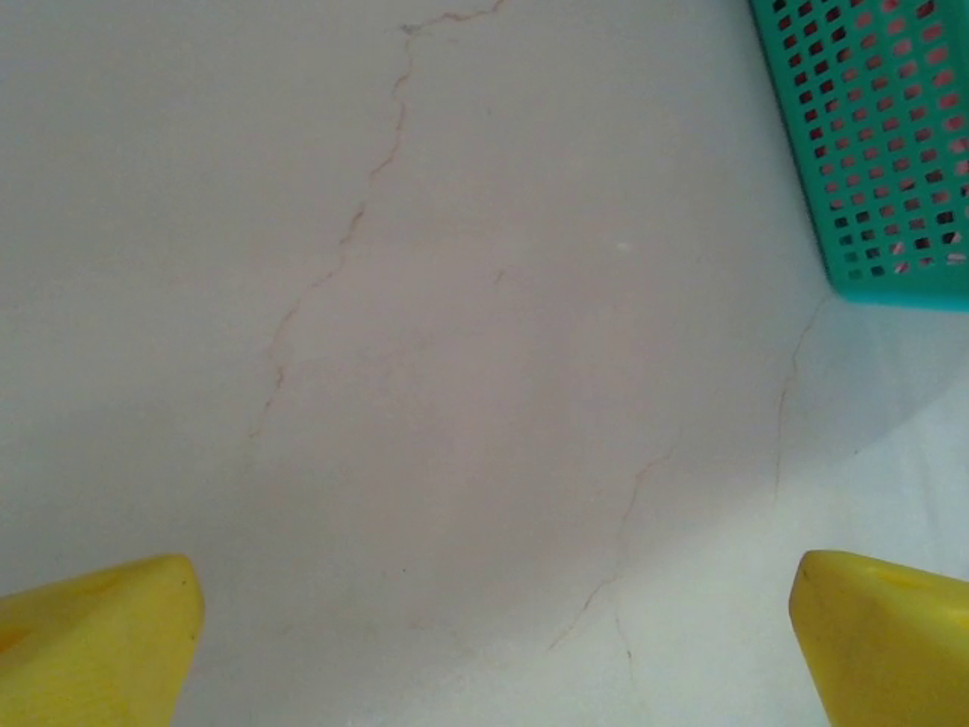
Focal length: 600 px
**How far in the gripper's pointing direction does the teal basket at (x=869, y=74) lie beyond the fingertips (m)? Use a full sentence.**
The forward offset of the teal basket at (x=869, y=74) from the gripper's fingertips along the tool axis is 0.265 m.

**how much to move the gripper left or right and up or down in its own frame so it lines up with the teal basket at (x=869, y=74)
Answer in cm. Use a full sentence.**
Aligning the claw with the teal basket at (x=869, y=74) in the gripper frame takes 19.2 cm to the right and 7.4 cm up.

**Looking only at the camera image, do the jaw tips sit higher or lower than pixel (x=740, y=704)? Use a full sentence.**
In the camera image, the jaw tips appear higher than pixel (x=740, y=704).

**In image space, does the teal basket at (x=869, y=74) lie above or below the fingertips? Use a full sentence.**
The teal basket at (x=869, y=74) appears above the fingertips in the image.

